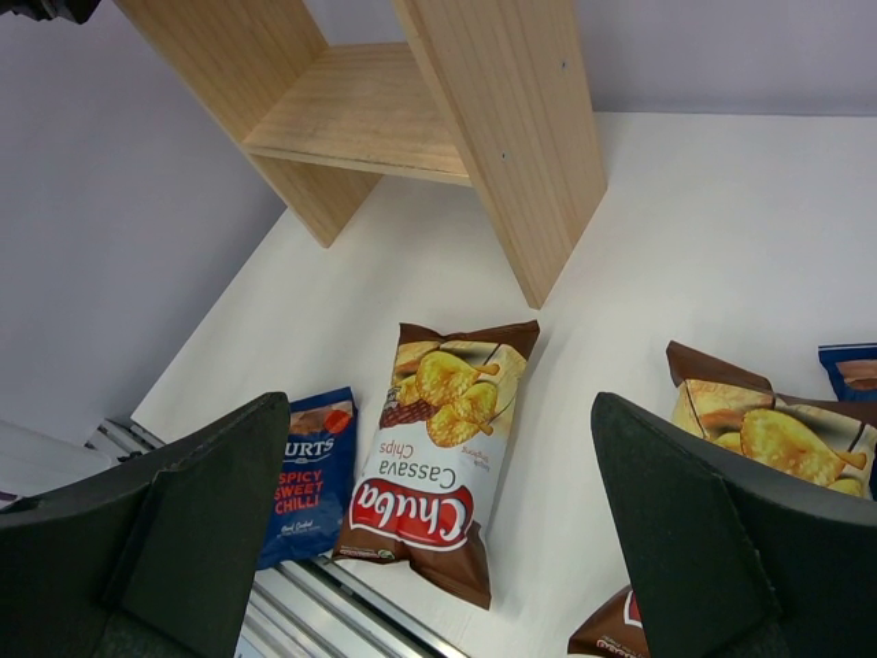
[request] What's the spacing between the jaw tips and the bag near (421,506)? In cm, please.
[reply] roughly 36.9 centimetres
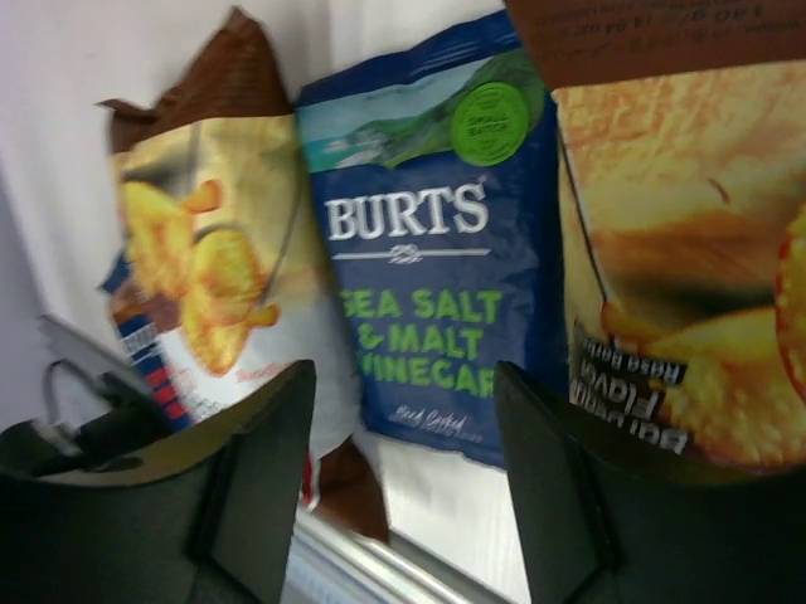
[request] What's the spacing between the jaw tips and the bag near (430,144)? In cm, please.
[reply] roughly 9.7 centimetres
